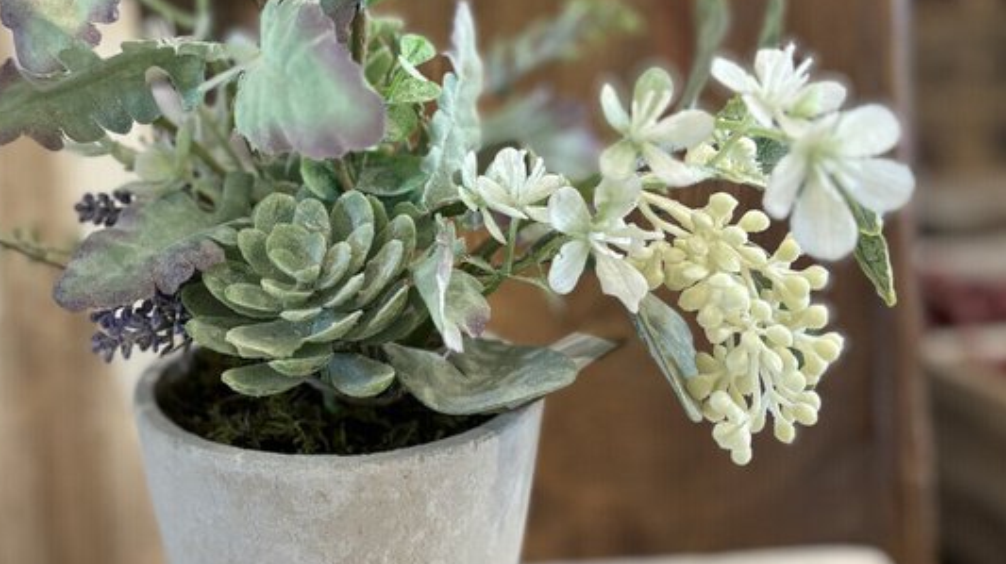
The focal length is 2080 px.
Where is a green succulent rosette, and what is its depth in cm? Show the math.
Pixel: (308, 295)
Edge pixels: (195, 342), (418, 244)
Span in pixels = √((418 − 195)² + (342 − 244)²) = 244 px
Physical span ≈ 6.7 cm
Depth = focal length × physical span / span in pixels = 2080 × 6.7 / 244 = 57.1 cm
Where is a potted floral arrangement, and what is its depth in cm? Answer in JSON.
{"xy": [367, 249], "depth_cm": 56.3}
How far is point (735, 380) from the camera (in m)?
0.552
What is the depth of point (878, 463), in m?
0.927
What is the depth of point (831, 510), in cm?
94.9
